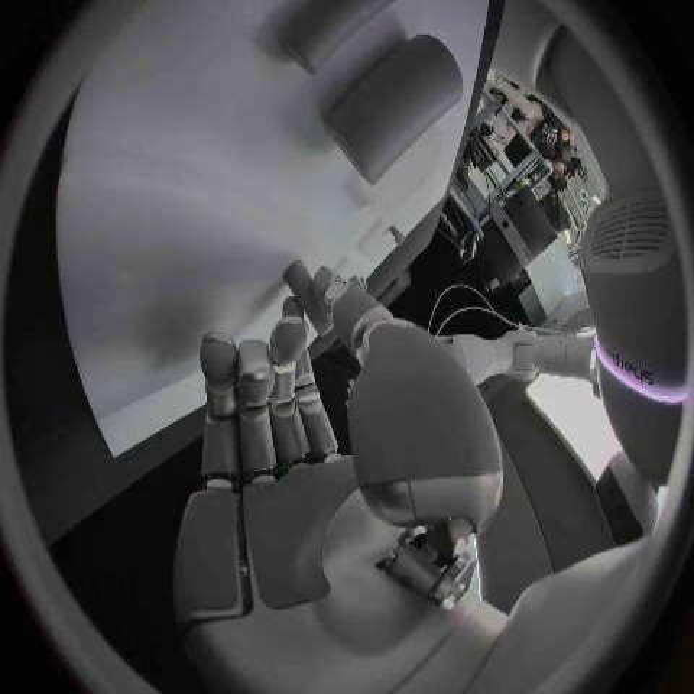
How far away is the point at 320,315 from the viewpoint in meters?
0.121

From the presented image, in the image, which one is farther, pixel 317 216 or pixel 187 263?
pixel 317 216

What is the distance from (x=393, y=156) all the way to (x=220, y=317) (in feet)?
0.372

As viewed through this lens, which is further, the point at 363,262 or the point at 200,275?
the point at 363,262

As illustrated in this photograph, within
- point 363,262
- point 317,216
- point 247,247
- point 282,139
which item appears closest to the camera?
point 282,139

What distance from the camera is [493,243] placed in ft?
2.824

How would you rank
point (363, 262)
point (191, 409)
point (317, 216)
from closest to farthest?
point (317, 216) < point (191, 409) < point (363, 262)

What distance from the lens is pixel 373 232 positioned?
195 millimetres

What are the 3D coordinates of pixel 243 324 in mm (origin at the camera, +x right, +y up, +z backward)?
(-72, 13, -134)

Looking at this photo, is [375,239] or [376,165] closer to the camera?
[376,165]

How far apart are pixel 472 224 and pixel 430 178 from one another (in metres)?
0.911

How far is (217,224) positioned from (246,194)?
14 mm

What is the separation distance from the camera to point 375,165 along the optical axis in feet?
0.218

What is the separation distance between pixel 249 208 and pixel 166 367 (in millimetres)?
91

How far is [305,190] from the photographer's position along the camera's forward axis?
8.4cm

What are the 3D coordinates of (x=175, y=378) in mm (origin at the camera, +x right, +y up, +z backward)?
(-116, -18, -106)

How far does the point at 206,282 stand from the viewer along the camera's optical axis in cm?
7.6

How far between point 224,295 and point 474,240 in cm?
114.3

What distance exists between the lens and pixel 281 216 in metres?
0.086

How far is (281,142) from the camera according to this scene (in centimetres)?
5.4

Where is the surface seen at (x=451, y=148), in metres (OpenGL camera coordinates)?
(0.122, 0.175, -0.151)

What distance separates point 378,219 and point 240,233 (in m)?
0.154

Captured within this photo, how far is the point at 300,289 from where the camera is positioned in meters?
0.122
